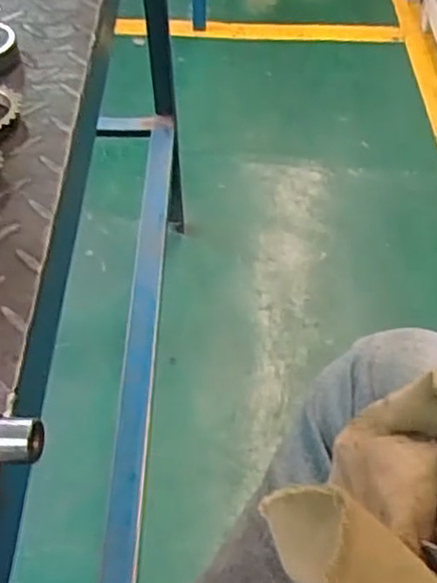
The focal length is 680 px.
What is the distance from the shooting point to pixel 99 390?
1089 millimetres

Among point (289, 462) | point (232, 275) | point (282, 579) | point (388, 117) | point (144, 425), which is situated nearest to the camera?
point (282, 579)

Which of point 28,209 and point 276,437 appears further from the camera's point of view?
point 276,437

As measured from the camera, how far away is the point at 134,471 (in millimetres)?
758

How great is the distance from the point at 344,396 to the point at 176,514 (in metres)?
0.560

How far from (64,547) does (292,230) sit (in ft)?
2.509

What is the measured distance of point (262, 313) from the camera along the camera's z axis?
4.062 feet

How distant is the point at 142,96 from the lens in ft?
6.083

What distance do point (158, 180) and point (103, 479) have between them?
47.4cm

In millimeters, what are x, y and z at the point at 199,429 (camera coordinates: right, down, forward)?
(-30, 219, 1068)

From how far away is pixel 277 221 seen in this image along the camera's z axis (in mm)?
1430

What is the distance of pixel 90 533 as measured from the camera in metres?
0.956

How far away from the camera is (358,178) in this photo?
151.7 centimetres

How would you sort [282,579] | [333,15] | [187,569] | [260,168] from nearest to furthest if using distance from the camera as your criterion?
[282,579] → [187,569] → [260,168] → [333,15]

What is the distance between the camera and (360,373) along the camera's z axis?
1.578 ft

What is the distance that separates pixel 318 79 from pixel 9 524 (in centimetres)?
171.4

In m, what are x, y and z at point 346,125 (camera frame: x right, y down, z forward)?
(0.318, -0.411, 1.692)

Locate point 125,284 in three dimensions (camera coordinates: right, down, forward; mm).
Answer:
(-175, -12, 1289)

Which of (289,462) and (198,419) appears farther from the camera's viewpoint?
(198,419)

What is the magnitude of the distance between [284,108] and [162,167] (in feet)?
2.211

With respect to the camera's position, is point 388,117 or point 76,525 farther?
point 388,117

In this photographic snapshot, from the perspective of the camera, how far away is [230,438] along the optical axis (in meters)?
1.060

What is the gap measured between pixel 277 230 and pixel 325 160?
0.926 feet
